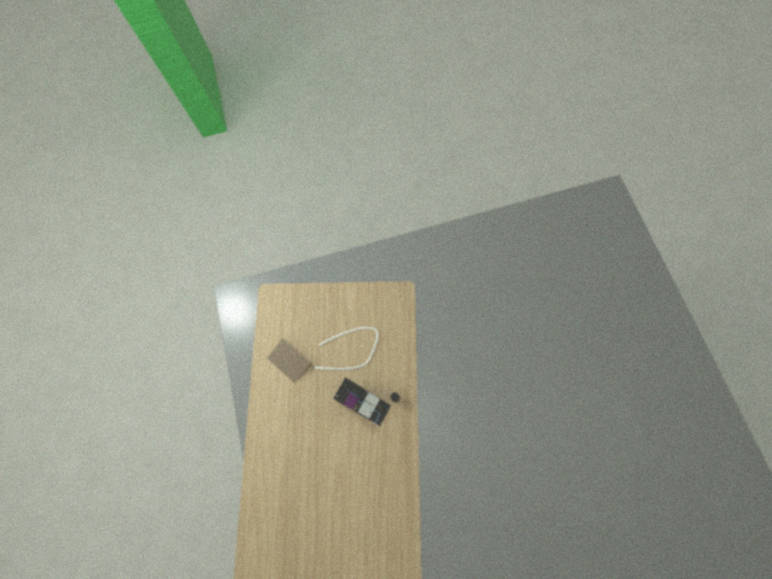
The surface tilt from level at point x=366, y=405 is 36°.
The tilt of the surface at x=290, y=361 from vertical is 76°.
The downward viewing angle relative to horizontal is 71°.
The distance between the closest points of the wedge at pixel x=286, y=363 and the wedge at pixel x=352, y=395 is 10.2 cm.
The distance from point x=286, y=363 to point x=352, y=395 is 19.6 cm.
